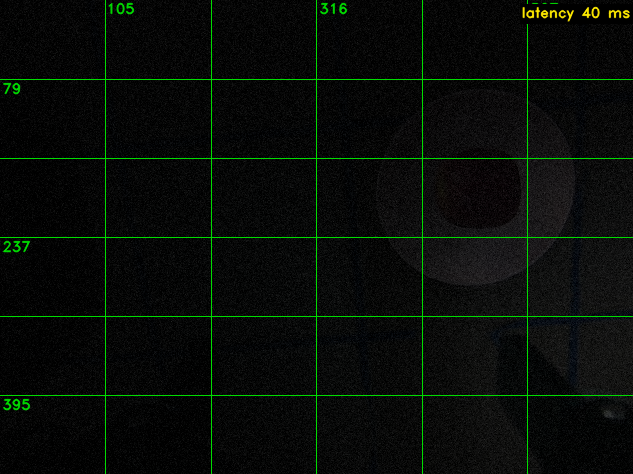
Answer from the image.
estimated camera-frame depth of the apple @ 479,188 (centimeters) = 40.7
